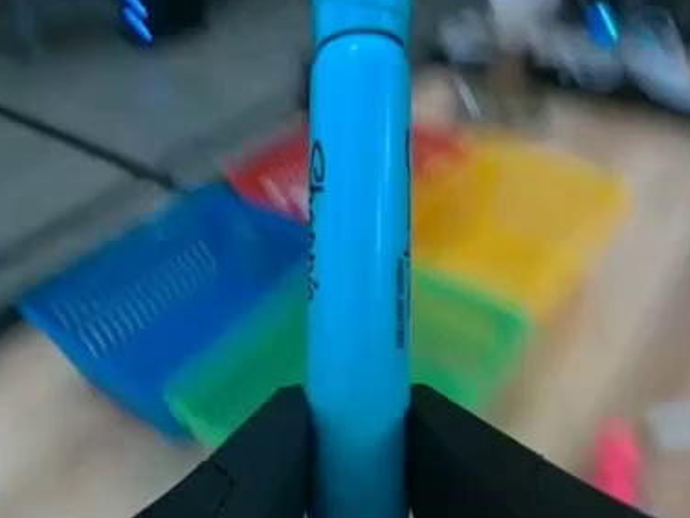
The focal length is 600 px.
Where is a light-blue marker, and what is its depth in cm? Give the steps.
Location: (360, 87)
Endpoints: (310, 299), (407, 299)
Span in the image = 407 - 310 = 97 px
Real span: about 1.5 cm
Distance from the camera = focal length * real span / span in the image = 600 * 1.5 / 97 = 9.3 cm
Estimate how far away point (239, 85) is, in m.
2.903
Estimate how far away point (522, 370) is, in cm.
35.0
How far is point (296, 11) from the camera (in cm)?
375.5
